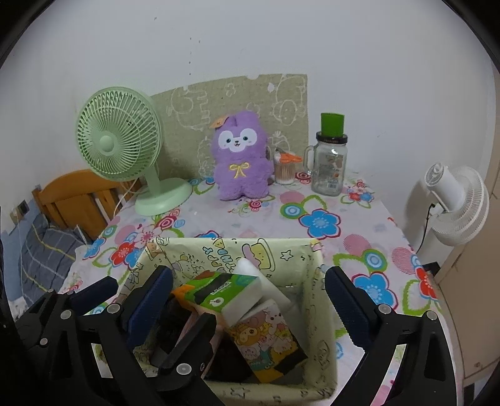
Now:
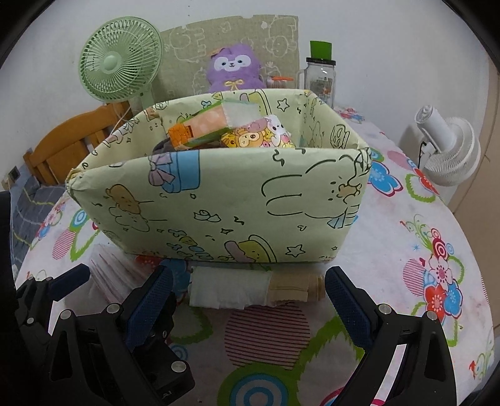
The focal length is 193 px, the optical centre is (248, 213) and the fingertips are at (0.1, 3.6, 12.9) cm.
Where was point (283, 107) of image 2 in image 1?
[287, 257]
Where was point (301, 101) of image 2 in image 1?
[305, 252]
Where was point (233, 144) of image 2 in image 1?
[235, 336]
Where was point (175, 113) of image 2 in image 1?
[177, 251]
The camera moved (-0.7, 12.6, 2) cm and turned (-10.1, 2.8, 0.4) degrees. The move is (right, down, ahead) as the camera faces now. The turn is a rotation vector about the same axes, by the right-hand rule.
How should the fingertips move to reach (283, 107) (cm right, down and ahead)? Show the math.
Match in image 1: (287, 257)
Lens distortion: too large to triangulate
Estimated depth: about 18.4 cm
Right of the camera: about 3.8 cm
Down from the camera: about -11.6 cm
Offset = (right, down, depth) - fingertips = (3.8, -11.6, 18.4) - (0.1, 3.6, 12.9) = (3.7, -15.2, 5.5) cm
Would closing now pinch that exact spot? no
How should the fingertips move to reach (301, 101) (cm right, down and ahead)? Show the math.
Match in image 1: (305, 252)
Lens distortion: too large to triangulate
Estimated depth: about 17.9 cm
Right of the camera: about 5.7 cm
Down from the camera: about -12.2 cm
Offset = (right, down, depth) - fingertips = (5.7, -12.2, 17.9) - (0.1, 3.6, 12.9) = (5.6, -15.8, 5.0) cm
Would closing now pinch that exact spot? no
